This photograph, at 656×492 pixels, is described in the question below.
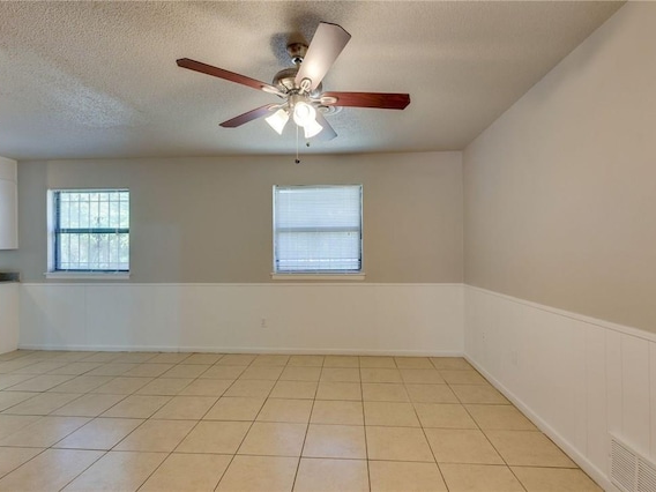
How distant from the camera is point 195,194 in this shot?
403 cm

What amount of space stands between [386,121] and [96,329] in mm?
4139

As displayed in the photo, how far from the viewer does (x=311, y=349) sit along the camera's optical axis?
12.9 ft

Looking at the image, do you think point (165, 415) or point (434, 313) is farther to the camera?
point (434, 313)

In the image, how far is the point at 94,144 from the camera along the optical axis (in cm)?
352

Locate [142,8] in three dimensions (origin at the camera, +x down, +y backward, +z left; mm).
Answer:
(-1098, -1536, 858)

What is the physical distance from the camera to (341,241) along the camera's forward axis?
13.2ft

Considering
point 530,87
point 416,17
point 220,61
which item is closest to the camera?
point 416,17

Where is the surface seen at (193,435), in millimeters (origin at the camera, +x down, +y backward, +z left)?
(1261, -2206, 893)

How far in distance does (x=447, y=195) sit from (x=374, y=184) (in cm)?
84

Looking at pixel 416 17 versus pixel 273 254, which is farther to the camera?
pixel 273 254

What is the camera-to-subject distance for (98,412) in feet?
8.31

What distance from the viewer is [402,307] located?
12.8ft

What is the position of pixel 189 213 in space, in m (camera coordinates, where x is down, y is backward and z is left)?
(-0.40, -4.03, 1.67)

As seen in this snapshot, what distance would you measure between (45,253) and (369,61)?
4.50 m

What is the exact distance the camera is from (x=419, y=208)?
12.8 feet

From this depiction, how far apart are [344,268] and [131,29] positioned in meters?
2.96

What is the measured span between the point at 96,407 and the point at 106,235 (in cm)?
226

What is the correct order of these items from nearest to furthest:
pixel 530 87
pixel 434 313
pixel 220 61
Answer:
pixel 220 61
pixel 530 87
pixel 434 313

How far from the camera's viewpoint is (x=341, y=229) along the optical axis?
400 cm

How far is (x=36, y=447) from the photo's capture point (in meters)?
2.08

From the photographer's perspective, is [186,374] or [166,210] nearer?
[186,374]

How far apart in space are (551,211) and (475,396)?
1643 mm
